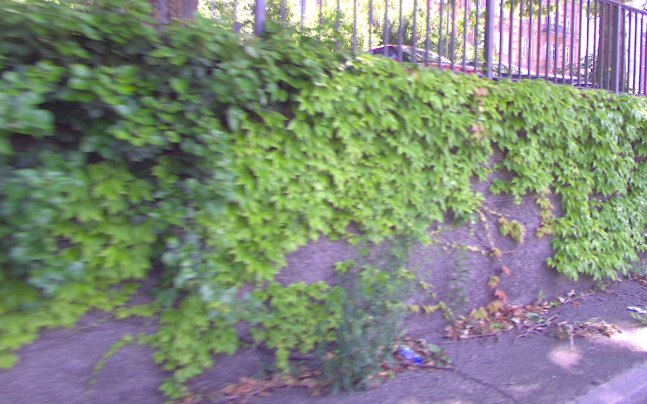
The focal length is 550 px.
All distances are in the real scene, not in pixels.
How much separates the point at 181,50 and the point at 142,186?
25.6 inches

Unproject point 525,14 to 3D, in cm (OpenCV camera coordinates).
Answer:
(170, -152, 437)

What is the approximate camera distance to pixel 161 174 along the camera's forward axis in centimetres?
272

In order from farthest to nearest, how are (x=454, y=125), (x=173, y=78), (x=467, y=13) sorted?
(x=467, y=13)
(x=454, y=125)
(x=173, y=78)

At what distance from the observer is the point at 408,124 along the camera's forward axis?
11.5 ft

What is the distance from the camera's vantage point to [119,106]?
97.2 inches

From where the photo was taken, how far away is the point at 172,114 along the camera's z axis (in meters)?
2.62

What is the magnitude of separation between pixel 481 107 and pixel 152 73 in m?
2.28

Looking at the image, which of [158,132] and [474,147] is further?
[474,147]

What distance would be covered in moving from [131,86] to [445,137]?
1997mm

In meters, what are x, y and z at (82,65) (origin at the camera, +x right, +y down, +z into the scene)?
(-1.04, -0.58, 2.54)

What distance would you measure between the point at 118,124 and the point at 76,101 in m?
0.17

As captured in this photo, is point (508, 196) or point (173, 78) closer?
point (173, 78)

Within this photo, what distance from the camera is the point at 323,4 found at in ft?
11.2

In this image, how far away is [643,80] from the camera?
5.57 metres

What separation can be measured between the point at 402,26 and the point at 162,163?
6.19ft

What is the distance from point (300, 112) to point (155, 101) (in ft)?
2.67

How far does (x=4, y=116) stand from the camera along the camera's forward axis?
204cm

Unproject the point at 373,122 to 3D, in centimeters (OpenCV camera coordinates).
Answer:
(31, -47, 338)

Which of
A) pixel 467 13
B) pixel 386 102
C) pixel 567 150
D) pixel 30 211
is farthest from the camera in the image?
pixel 567 150

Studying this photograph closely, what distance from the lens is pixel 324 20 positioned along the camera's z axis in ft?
10.2

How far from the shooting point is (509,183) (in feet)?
13.9

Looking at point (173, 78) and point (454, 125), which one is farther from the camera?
point (454, 125)
